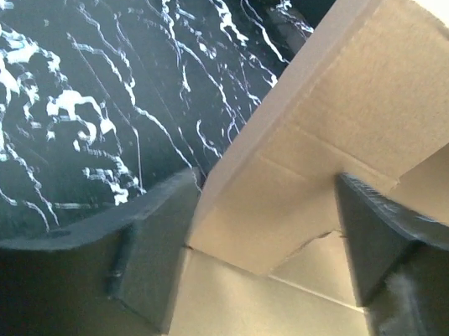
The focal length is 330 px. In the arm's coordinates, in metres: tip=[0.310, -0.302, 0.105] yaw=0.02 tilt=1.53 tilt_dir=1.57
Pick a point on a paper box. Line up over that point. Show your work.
Paper box: at (386, 100)
Spot straight below the gripper: (264, 180)
Offset right in the picture ≈ 0.018 m
Offset up in the picture ≈ 0.009 m
Picture right, in the arm's axes = (cos(yaw), sin(yaw)) = (cos(0.02), sin(0.02)) = (1.000, 0.020)
Picture up, in the arm's axes = (-sin(yaw), cos(yaw)) = (-0.020, 1.000)
Move = offset right × picture right + offset up × picture up = 0.018 × (1.000, 0.020) + 0.009 × (-0.020, 1.000) = (0.018, 0.009) m
Target = tip + move = (0.310, -0.302) + (0.018, 0.009) = (0.328, -0.293) m
Distance to move = √(0.018² + 0.009²) = 0.02012 m
Lined up before the move (within 0.02 m)? 0.02012 ≥ 0.02, so no
